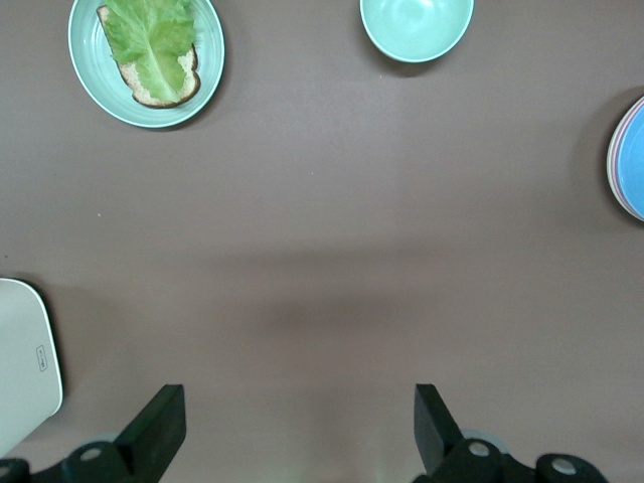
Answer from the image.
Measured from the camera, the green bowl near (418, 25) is 499 mm away.
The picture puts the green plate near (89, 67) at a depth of 511 mm.
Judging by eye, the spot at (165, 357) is 612 mm from the camera.
